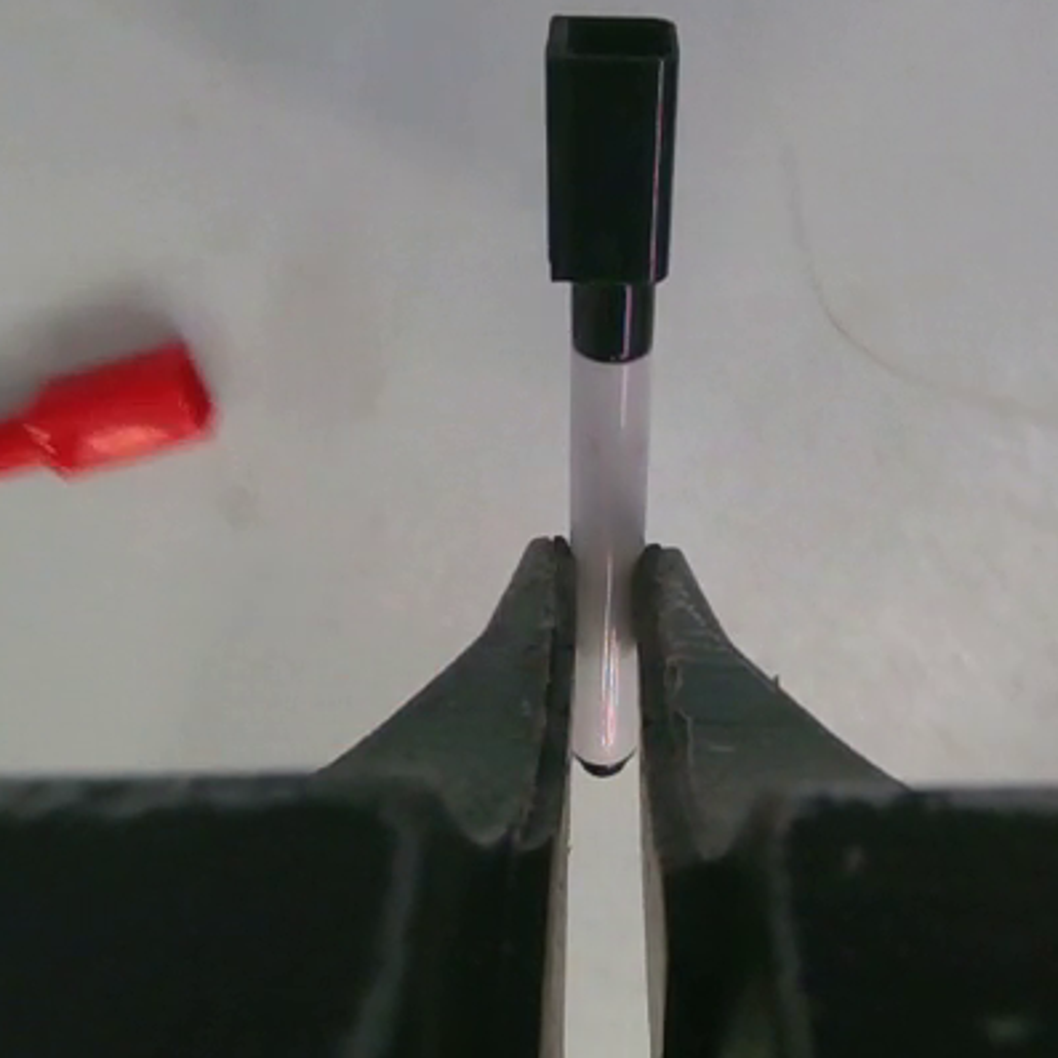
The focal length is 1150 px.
[request] Width across the black cap, please. In cm, please.
[reply] 1.1 cm
[request] Tell me the distance between the camera and the black cap. In cm, please.
[reply] 9.9 cm
[request] Please determine how far apart the black cap located at [614, 57] and the red marker located at [113, 411] are. In cm, please.
[reply] 10.5 cm
[request] How long does the black cap measure from end to end in cm?
[reply] 3.3 cm
[request] Give me the depth of the red marker. In cm, please.
[reply] 16.7 cm
